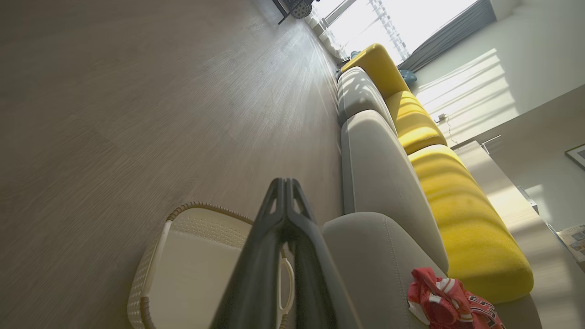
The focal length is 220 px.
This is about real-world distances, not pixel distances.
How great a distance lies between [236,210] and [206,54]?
27.32 inches

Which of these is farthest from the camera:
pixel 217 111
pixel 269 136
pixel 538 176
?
pixel 538 176

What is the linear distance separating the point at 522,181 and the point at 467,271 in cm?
120.7

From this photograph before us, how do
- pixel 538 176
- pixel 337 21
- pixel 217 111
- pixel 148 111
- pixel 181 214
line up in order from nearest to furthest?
pixel 181 214, pixel 148 111, pixel 217 111, pixel 538 176, pixel 337 21

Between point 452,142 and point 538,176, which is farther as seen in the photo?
point 452,142

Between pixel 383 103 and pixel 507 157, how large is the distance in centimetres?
117.4

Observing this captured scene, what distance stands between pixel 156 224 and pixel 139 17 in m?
0.724

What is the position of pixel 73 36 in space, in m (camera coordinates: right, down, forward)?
(-0.558, -0.311, 0.546)

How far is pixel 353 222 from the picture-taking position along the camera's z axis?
0.714 meters

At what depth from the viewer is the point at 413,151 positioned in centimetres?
195.7

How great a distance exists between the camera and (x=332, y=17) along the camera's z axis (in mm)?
3401

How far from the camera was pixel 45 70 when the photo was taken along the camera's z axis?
464 mm

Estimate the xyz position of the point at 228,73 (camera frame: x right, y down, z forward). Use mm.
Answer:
(-282, -382, 1017)

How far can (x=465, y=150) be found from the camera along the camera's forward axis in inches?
76.30

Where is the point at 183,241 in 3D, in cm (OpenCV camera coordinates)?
(-21.5, 16.7, 44.6)

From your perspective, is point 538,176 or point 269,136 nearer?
point 269,136

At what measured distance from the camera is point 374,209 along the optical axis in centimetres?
101.8

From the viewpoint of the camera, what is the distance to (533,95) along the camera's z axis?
1.859m

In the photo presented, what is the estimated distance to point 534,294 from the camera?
100.8 cm

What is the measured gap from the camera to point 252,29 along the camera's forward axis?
150.2cm

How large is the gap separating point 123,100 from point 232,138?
345 millimetres

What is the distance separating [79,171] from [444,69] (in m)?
3.850

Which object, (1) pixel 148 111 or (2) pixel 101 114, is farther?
(1) pixel 148 111
